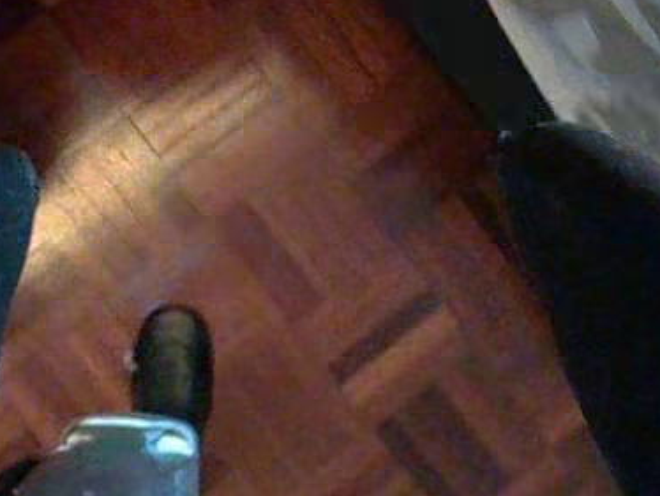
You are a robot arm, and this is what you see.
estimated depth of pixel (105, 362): 25.3in.
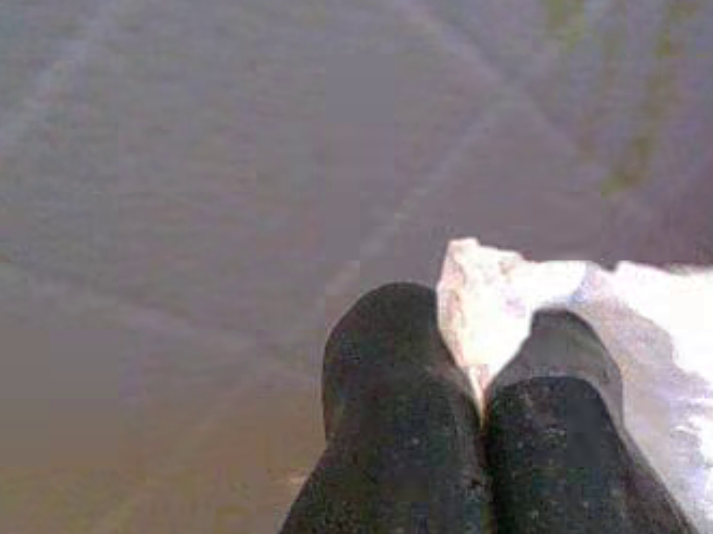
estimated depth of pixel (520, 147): 9.7in.
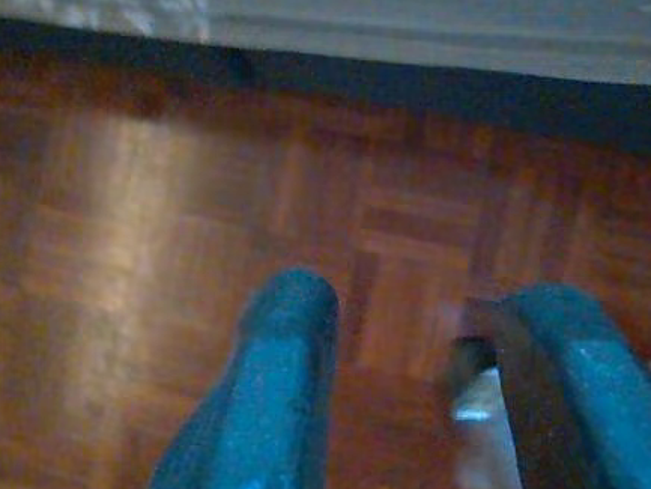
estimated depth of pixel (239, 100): 27.2in.
